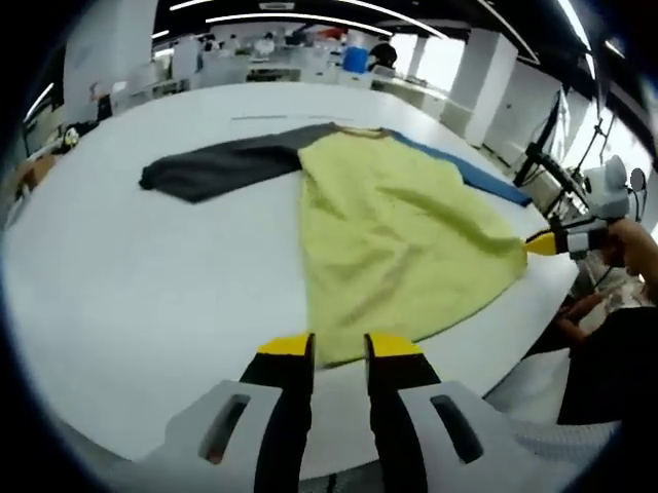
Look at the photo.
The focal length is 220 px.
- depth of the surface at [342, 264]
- Maybe 188 millimetres.
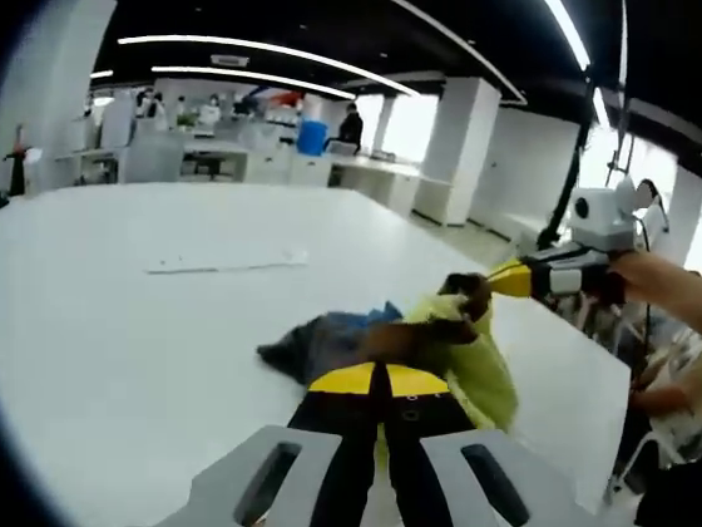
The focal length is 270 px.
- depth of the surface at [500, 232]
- Maybe 4273 millimetres.
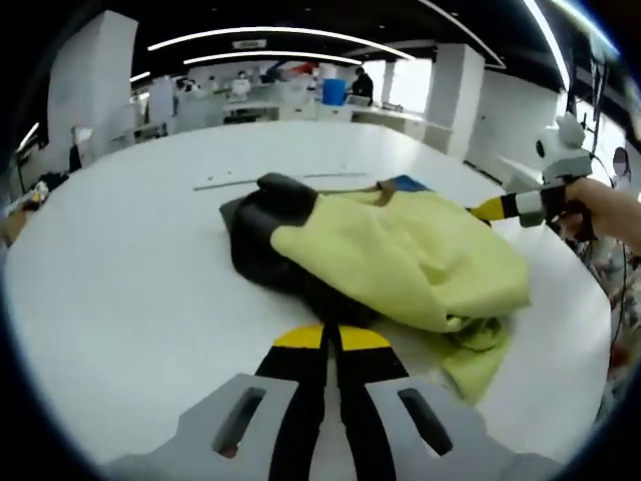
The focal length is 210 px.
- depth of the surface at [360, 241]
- Maybe 120 millimetres.
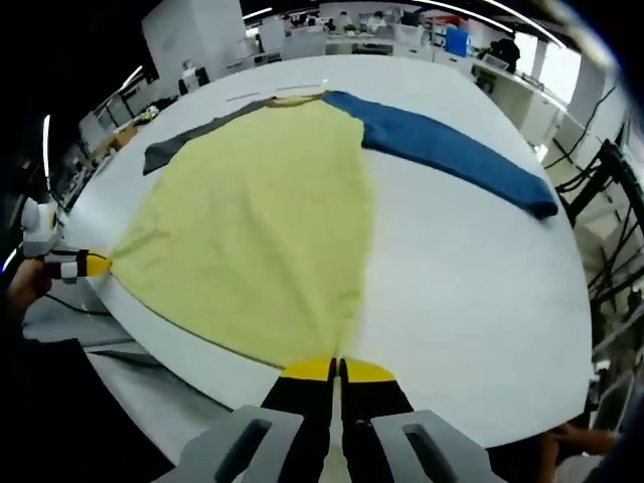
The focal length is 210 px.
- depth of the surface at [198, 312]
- Maybe 142 millimetres.
